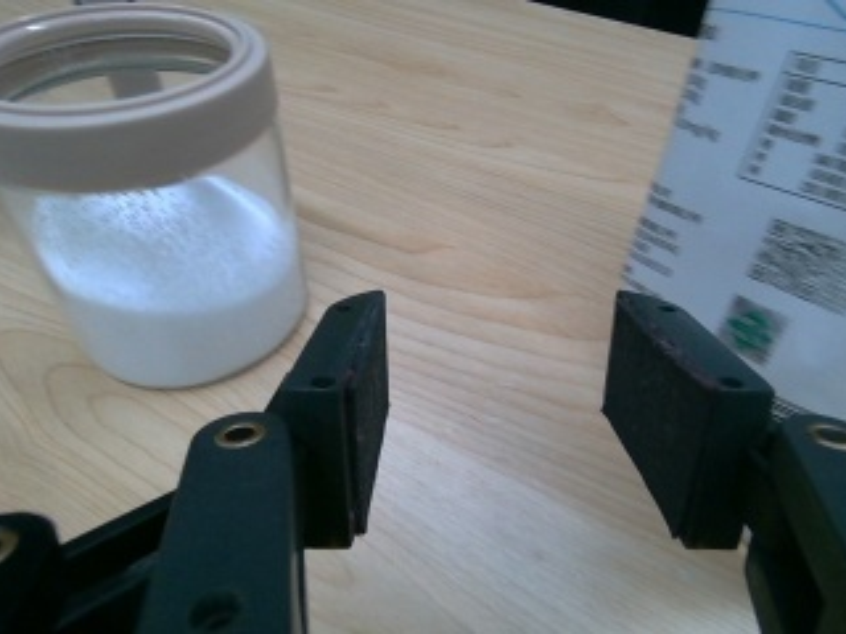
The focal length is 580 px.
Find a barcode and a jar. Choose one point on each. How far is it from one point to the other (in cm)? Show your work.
Barcode: pixel (812, 265), depth ≈ 12.3 cm
Jar: pixel (136, 141), depth ≈ 12.6 cm
Difference in the image plane ≈ 15.0 cm
Depth difference = 12.6 − 12.3 = 0.3 cm
Distance = √(difference in the image plane² + depth difference²) = √(15.0² + 0.3²) = 15.0 cm
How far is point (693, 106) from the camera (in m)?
0.132
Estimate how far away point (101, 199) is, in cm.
13.4
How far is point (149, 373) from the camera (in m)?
0.177
